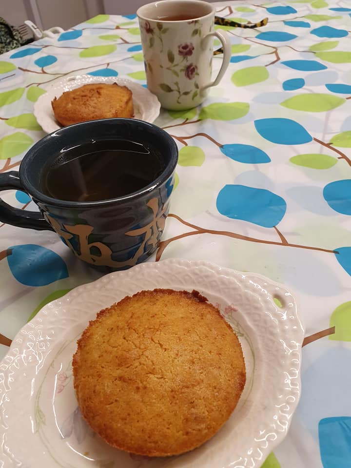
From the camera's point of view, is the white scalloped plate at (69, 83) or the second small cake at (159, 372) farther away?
white scalloped plate
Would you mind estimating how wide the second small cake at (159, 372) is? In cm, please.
10.8
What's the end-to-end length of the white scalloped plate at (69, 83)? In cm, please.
13.5
